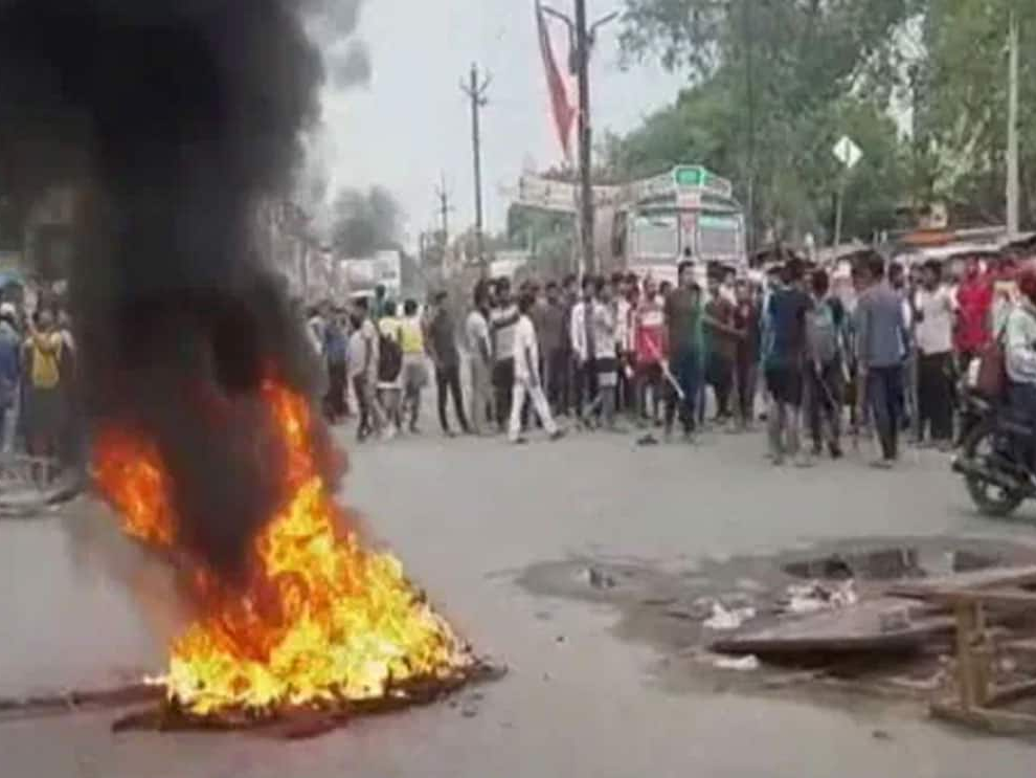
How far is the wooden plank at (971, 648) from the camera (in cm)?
572.3
